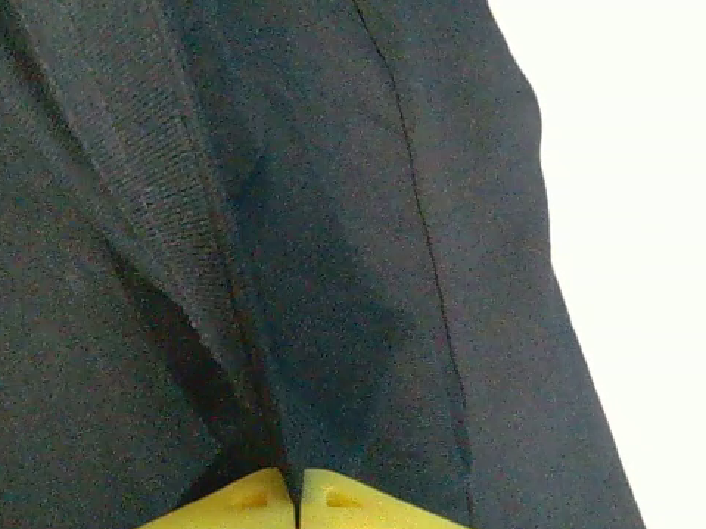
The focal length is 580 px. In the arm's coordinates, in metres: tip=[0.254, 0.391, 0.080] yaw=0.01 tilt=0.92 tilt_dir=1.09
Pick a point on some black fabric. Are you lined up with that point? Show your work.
Black fabric: pixel (62, 295)
Spot straight below the gripper: (182, 492)
Offset right in the image ≈ -0.031 m
Offset up in the image ≈ 0.046 m
Image right, in the arm's axes = (cos(yaw), sin(yaw)) = (cos(0.01), sin(0.01)) = (1.000, 0.010)
Image up, in the arm's axes = (-sin(yaw), cos(yaw)) = (-0.010, 1.000)
Move = offset right · image right + offset up · image up = -0.031 · (1.000, 0.010) + 0.046 · (-0.010, 1.000) = (-0.031, 0.046) m
Goal = tip + move = (0.254, 0.391) + (-0.031, 0.046) = (0.223, 0.437) m
Length of the move = √((-0.031)² + 0.046²) = 0.055 m
Lined up (within 0.02 m)? 0.055 ≥ 0.02, so no
